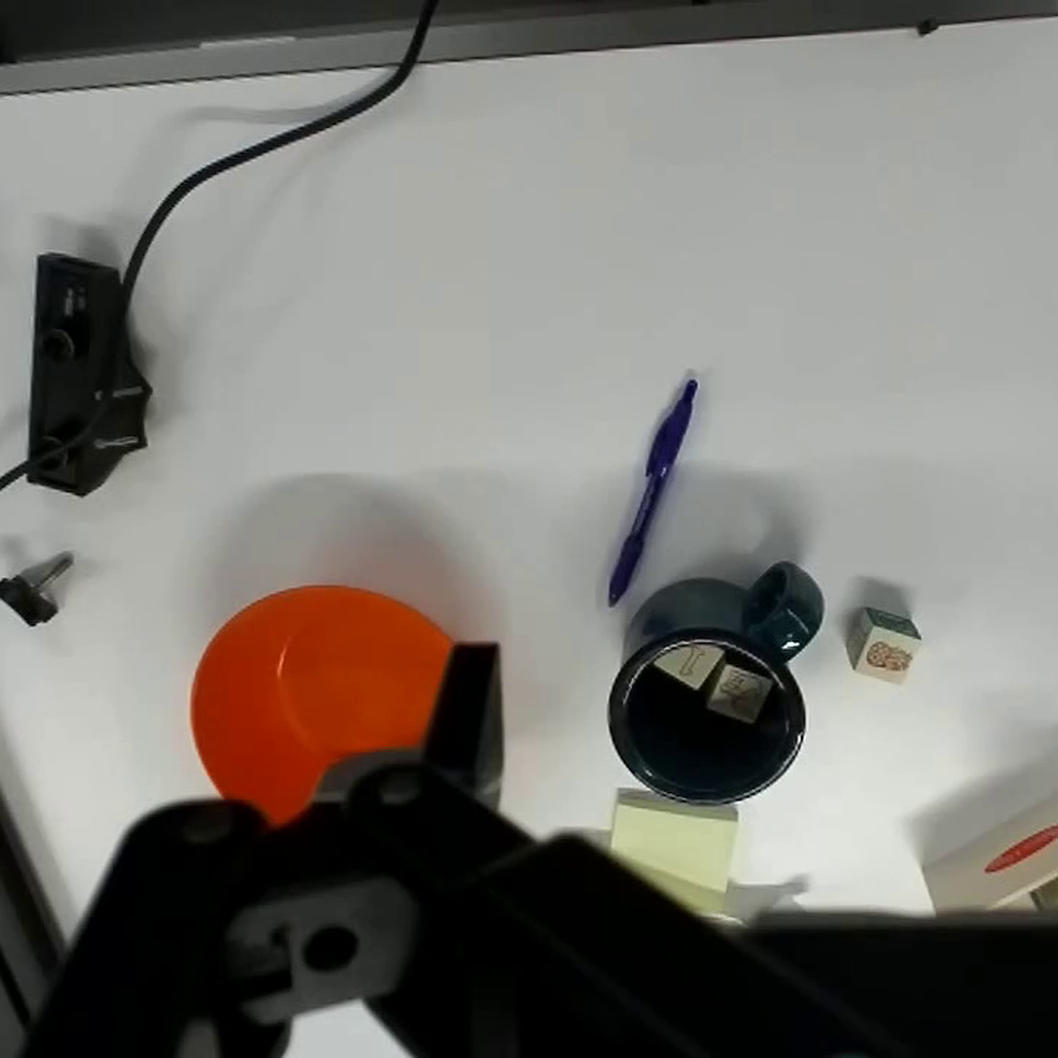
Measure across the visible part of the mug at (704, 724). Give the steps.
Physical size ≈ 12.6 cm
Edges: (692, 803), (728, 582)
Apparent size = sqrt((728 - 692)^2 + (803 - 582)^2) = 224 px
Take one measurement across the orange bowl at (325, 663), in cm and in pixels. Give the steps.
Physical size ≈ 15.7 cm
Edges: (199, 754), (428, 619)
Apparent size = sqrt((428 - 199)^2 + (754 - 619)^2) = 266 px
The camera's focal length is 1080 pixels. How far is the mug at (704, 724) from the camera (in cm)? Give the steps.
Distance = focal length * physical size / apparent size = 1080 * 12.6 / 224 = 60.8 cm
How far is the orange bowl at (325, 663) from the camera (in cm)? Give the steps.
Distance = focal length * physical size / apparent size = 1080 * 15.7 / 266 = 63.7 cm
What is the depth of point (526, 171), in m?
0.571
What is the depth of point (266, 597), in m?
0.669
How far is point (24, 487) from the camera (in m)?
0.658
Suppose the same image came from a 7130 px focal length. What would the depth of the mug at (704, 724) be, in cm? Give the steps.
Distance = focal length * physical size / apparent size = 7130 * 12.6 / 224 = 401.1 cm
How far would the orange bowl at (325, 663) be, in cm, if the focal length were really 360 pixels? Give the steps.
Distance = focal length * physical size / apparent size = 360 * 15.7 / 266 = 21.2 cm
